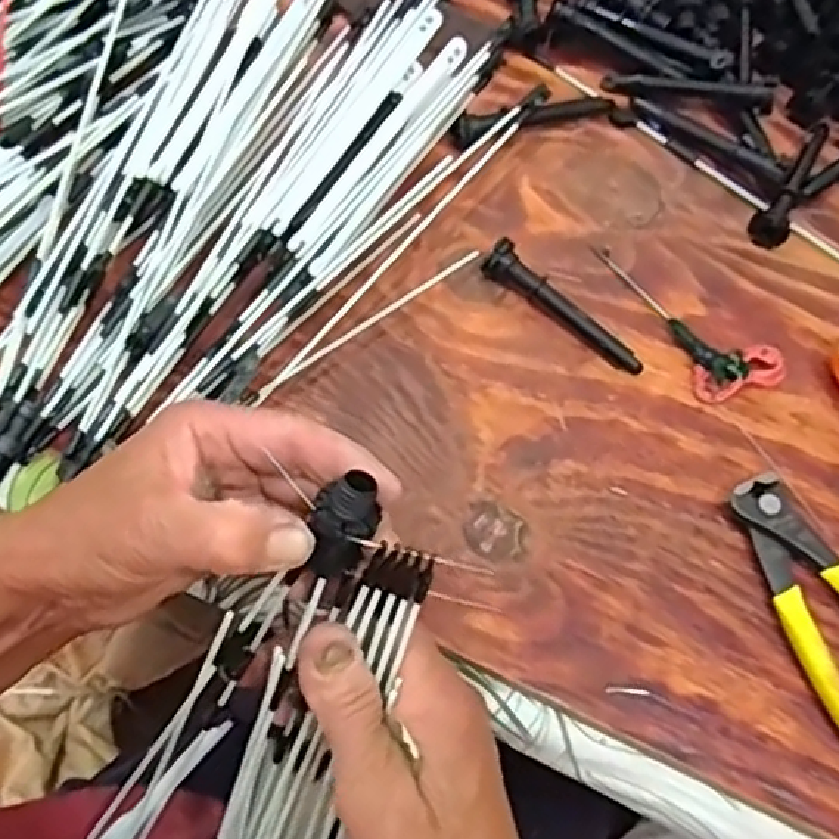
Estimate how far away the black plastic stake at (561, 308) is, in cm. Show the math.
Endpoints: (493, 246), (634, 374)
Physical span ≈ 9.4 cm
Apparent span = sqrt((634 - 493)^2 + (374 - 246)^2) = 190 px
Focal length ≈ 900 px
Depth = focal length * physical span / apparent span = 900 * 9.4 / 190 = 44.5 cm
